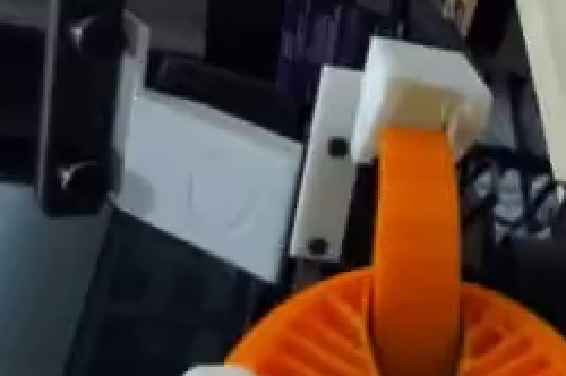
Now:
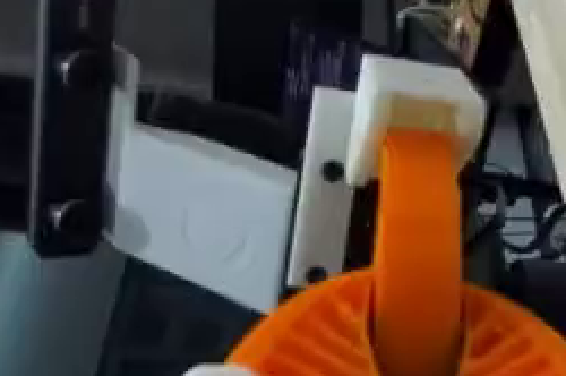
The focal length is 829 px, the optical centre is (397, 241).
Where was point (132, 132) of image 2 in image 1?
[140, 99]
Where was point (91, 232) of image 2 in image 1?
[97, 193]
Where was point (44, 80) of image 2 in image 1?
[55, 44]
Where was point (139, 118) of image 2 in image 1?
[147, 85]
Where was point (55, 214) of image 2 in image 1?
[63, 174]
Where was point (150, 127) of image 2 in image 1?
[157, 94]
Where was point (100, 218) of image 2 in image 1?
[107, 181]
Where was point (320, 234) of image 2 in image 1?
[323, 207]
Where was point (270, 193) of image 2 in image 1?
[275, 164]
